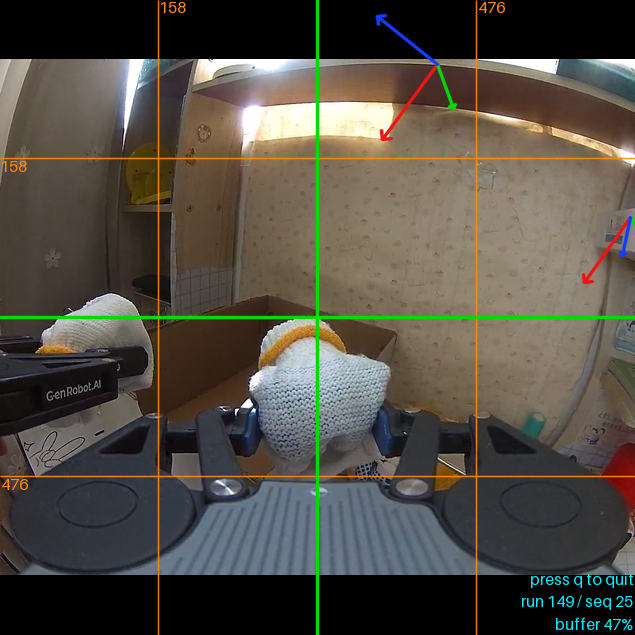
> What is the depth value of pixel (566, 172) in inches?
10.4 inches
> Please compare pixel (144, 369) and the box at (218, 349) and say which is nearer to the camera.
Pixel (144, 369)
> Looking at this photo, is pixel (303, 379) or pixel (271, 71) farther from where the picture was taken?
Pixel (271, 71)
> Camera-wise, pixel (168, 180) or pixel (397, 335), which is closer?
Pixel (397, 335)
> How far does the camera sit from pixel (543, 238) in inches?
12.0 inches
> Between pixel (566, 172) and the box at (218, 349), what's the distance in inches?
20.8 inches
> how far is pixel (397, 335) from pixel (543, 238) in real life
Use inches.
9.5 inches
